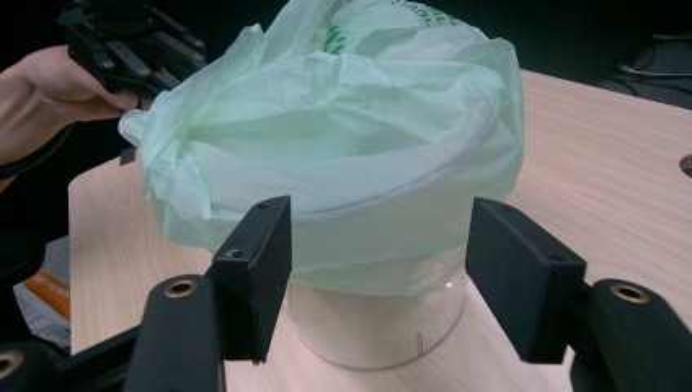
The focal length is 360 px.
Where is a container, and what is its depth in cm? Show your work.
Pixel: (376, 327)
Endpoints: (298, 329), (459, 314)
Size in the image = √((459 − 298)² + (329 − 314)²) = 162 px
Actual size ≈ 11.7 cm
Depth = focal length × actual size ÷ size in the image = 360 × 11.7 ÷ 162 = 26.0 cm
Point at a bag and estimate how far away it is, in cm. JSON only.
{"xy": [351, 138], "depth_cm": 16.4}
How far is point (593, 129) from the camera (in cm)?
36.8
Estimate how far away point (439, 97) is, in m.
0.16
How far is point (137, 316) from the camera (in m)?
0.30
